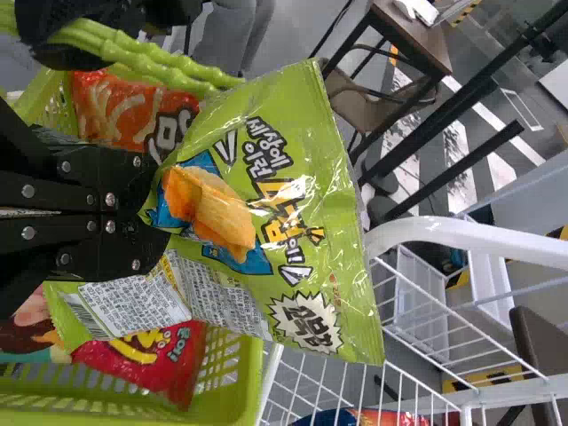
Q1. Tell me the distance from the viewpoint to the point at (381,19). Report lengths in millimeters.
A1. about 1075 mm

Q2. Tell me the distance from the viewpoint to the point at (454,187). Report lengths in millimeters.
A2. about 2990 mm

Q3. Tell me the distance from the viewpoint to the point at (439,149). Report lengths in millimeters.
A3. about 3235 mm

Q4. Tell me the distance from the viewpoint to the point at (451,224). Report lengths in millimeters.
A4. about 252 mm

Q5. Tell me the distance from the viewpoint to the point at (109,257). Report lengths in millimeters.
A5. about 143 mm

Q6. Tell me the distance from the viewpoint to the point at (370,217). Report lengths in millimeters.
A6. about 2087 mm

